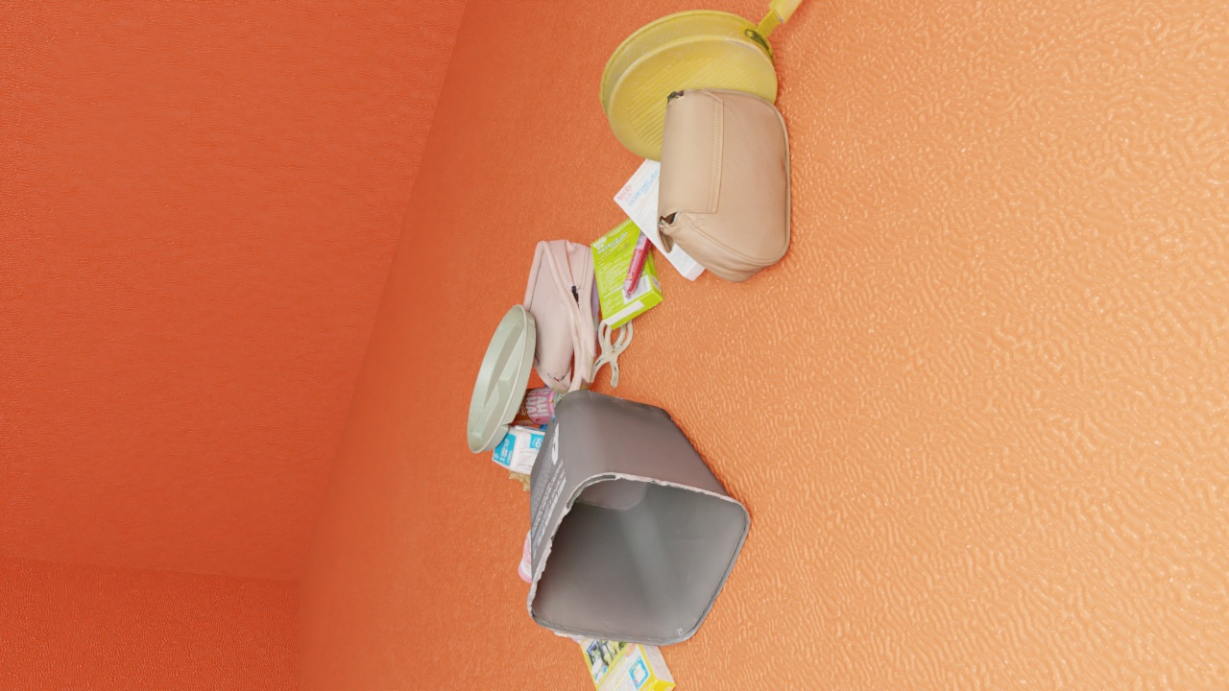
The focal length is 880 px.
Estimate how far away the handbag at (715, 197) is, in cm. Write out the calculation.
Edges: (726, 90), (726, 280)
Real size ≈ 20.1 cm
Size in the image = 280 - 90 = 190 px
Distance from the camera = focal length × real size / size in the image = 880 × 20.1 / 190 = 93.1 cm
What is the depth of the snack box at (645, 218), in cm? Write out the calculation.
Edges: (626, 181), (704, 268)
Real size ≈ 14.0 cm
Size in the image = √((704 - 626)² + (268 - 181)²) = 117 px
Distance from the camera = focal length × real size / size in the image = 880 × 14.0 / 117 = 105.3 cm
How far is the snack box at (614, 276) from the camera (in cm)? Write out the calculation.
Edges: (611, 230), (635, 318)
Real size ≈ 12.6 cm
Size in the image = √((635 - 611)² + (318 - 230)²) = 91 px
Distance from the camera = focal length × real size / size in the image = 880 × 12.6 / 91 = 121.8 cm
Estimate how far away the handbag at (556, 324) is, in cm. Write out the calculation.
Edges: (556, 240), (563, 393)
Real size ≈ 22.1 cm
Size in the image = √((563 - 556)² + (393 - 240)²) = 153 px
Distance from the camera = focal length × real size / size in the image = 880 × 22.1 / 153 = 127.1 cm
